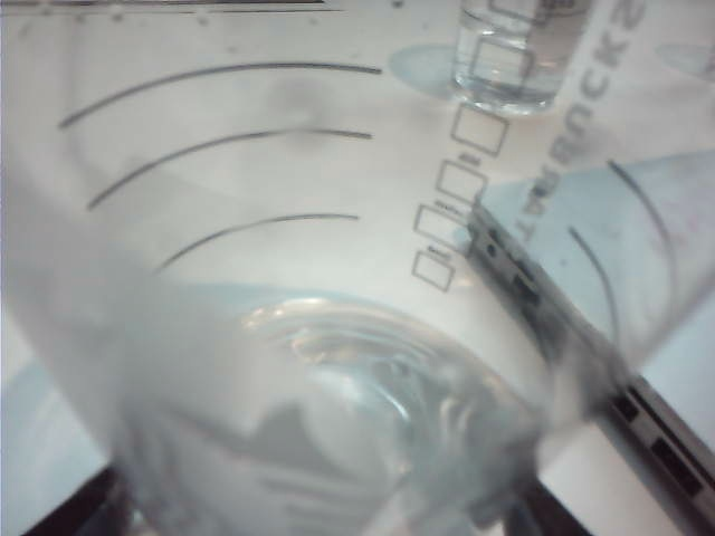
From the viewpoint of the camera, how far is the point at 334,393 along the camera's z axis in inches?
5.72

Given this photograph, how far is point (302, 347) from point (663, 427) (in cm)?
9.9

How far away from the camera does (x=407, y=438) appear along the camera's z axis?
13.7 cm

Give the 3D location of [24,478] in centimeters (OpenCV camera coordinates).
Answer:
(-7.7, 4.7, 11.4)

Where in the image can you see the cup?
[280,280]

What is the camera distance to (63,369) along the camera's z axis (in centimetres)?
13.7

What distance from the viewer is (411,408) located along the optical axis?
0.472ft

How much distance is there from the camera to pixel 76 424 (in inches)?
4.94

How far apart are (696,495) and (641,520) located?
1.4 centimetres

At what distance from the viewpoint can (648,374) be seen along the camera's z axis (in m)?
0.13

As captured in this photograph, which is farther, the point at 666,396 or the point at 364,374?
the point at 364,374

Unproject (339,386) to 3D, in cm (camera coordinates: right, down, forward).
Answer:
(-0.8, 3.4, 14.7)

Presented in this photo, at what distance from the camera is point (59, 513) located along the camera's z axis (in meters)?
0.08

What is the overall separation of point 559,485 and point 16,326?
0.15 meters

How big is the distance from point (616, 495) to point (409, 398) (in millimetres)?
57

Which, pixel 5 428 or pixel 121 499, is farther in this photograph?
pixel 5 428

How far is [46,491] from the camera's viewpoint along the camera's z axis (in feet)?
0.37
